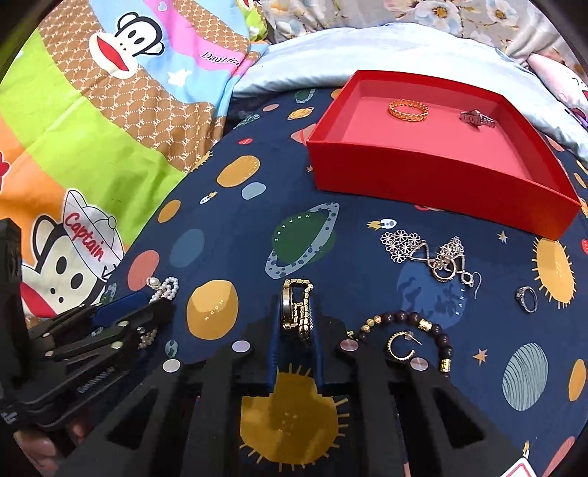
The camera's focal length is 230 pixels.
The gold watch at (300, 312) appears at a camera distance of 12.2cm.
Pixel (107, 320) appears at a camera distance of 13.1cm.
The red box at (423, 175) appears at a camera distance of 13.3cm.
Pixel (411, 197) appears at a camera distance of 15.4cm.
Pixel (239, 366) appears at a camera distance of 7.0cm.
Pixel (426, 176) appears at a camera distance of 13.2cm.
